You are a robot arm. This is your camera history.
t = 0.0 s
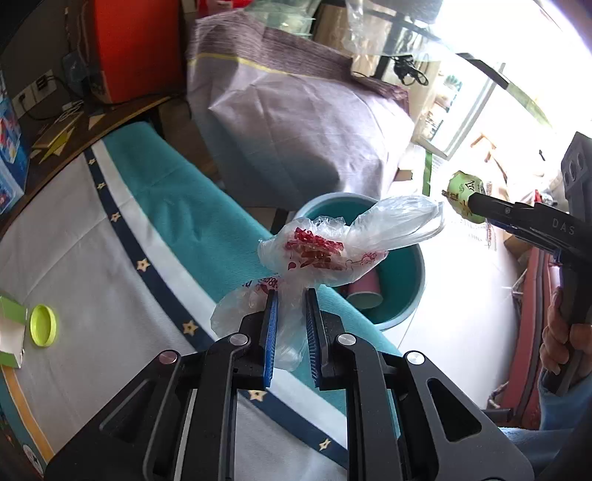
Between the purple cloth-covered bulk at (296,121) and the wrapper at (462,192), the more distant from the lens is the purple cloth-covered bulk.
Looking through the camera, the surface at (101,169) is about twenty-seven centimetres away.
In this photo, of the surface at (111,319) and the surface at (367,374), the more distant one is the surface at (111,319).
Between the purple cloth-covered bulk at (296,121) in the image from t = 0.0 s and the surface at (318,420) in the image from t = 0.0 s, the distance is forty-six centimetres.
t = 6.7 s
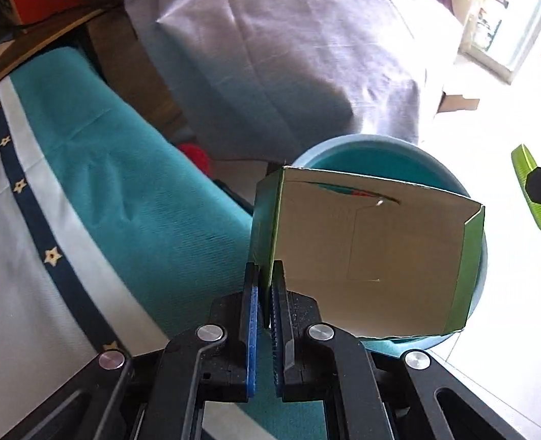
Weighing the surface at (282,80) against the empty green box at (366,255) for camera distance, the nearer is the empty green box at (366,255).
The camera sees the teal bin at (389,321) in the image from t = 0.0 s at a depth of twenty-seven centimetres.
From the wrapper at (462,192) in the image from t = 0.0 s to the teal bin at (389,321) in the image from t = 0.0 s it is nineteen centimetres.
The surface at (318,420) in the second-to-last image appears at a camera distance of sixteen centimetres.
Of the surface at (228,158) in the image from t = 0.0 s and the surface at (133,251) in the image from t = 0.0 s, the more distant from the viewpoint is the surface at (228,158) in the image from t = 0.0 s.
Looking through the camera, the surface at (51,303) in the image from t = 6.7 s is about eighteen centimetres away.
